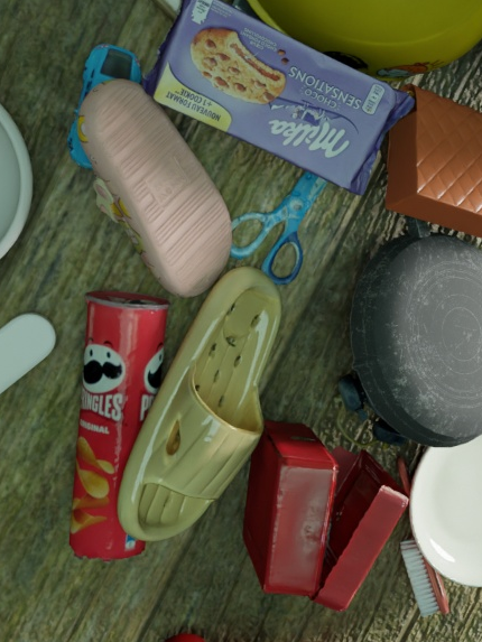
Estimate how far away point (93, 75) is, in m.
0.856
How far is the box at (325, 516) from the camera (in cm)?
92.7
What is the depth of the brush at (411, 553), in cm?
103.0
